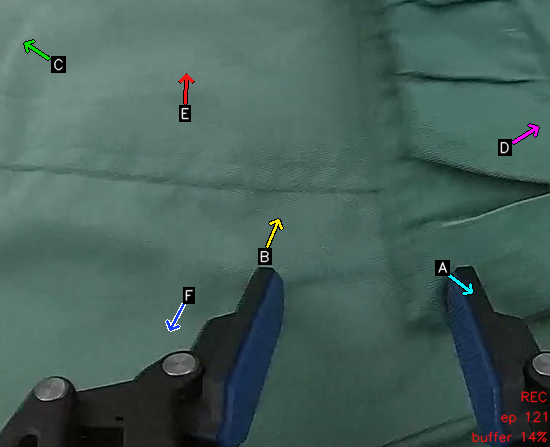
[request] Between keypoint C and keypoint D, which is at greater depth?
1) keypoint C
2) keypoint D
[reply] 1
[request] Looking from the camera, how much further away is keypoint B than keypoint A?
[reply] 0.028 m.
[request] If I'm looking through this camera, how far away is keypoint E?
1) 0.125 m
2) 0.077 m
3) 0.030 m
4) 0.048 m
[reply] 1
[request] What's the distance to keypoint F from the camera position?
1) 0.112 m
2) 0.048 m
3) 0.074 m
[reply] 1
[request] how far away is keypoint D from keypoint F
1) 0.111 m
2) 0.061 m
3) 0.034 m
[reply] 1
